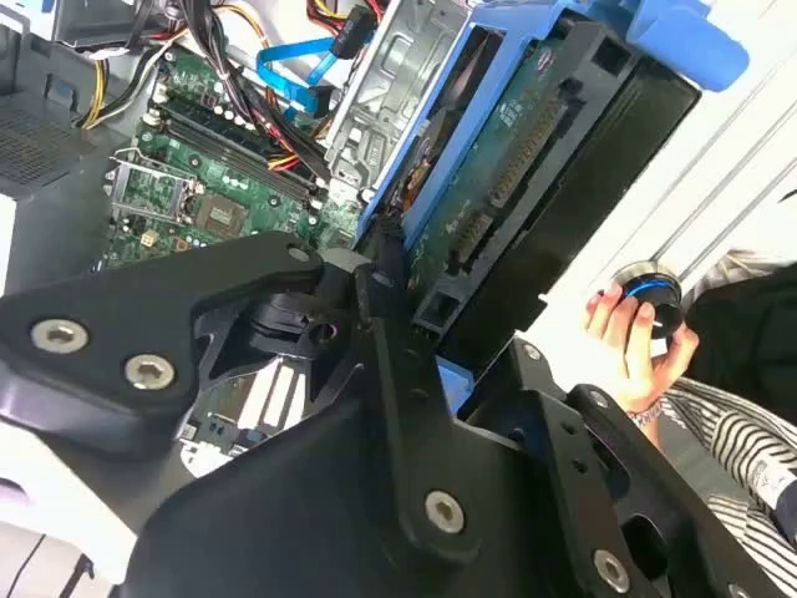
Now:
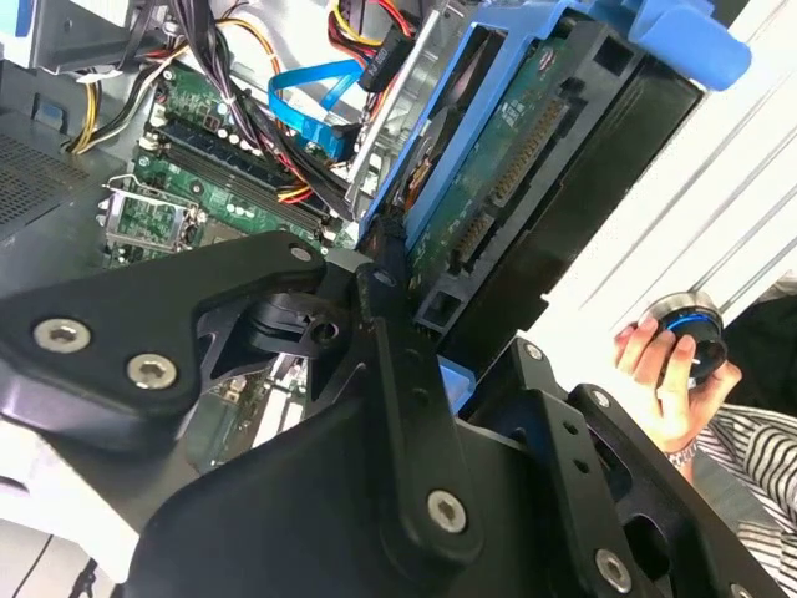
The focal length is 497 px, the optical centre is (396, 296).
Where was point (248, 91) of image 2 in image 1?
[241, 69]
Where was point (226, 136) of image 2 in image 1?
[221, 112]
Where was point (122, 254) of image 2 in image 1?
[127, 224]
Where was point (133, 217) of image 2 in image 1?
[137, 189]
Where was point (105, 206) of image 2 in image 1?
[111, 176]
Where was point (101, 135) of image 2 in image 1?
[108, 111]
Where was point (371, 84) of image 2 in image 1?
[340, 50]
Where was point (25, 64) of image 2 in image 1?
[48, 37]
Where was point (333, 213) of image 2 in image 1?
[319, 182]
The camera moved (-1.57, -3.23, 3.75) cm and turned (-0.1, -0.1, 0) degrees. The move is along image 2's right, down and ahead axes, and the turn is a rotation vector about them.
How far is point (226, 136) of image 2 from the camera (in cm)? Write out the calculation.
In image 1: (221, 112)
Lens distortion: small
Without the rotation = (221, 112) rotated by (0.1, 0.1, 0) degrees = (222, 111)
Disparity in y = 111 - 136 = -25 px
Pixels from centre = 111 - 296 = -185 px
Depth = (focal length * move down - pixels from centre * move ahead) / disparity = (497 * (-3.23) - (-185) * 3.75) / (-25) = (-1605.31 - (-693.75)) / (-25) = -911.56 / (-25) = 36.5 cm
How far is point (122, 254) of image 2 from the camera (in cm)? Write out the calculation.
In image 1: (127, 224)
Lens distortion: small
Without the rotation = (127, 224) rotated by (0.1, 0.1, 0) degrees = (128, 223)
Disparity in y = 223 - 254 = -31 px
Pixels from centre = 223 - 296 = -73 px
Depth = (focal length * move down - pixels from centre * move ahead) / disparity = (497 * (-3.23) - (-73) * 3.75) / (-31) = (-1605.31 - (-273.75)) / (-31) = -1331.56 / (-31) = 43.0 cm
